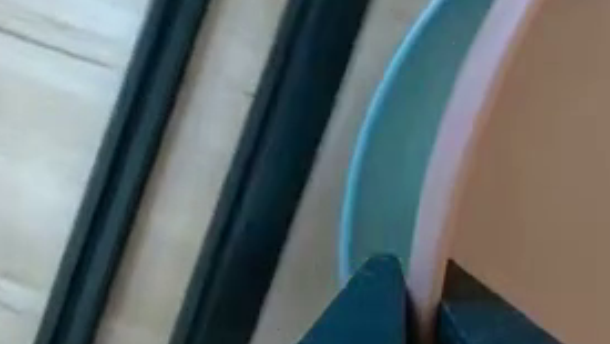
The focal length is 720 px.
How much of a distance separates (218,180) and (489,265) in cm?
23.0

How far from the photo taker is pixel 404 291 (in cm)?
9.2

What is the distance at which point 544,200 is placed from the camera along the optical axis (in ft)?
0.37

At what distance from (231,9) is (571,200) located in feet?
0.79

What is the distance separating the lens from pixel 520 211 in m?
0.11

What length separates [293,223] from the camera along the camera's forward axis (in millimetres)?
323

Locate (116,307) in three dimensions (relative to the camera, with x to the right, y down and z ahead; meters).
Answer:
(-0.085, 0.061, 0.333)

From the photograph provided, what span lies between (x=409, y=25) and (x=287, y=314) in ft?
0.61

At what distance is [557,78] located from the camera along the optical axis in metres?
0.11

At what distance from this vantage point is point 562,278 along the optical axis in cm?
11.6

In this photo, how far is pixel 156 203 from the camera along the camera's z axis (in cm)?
33.2

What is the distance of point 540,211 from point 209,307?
22.8 cm

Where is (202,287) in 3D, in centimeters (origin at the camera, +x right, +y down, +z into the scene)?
(-4.4, 5.1, 32.0)

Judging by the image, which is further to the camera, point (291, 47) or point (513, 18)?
point (291, 47)

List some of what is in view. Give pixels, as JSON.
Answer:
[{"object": "pale blue-green plate", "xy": [402, 149]}]

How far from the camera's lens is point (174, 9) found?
321mm

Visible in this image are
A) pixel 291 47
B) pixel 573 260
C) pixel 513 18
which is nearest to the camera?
pixel 513 18

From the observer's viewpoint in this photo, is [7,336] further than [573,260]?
Yes
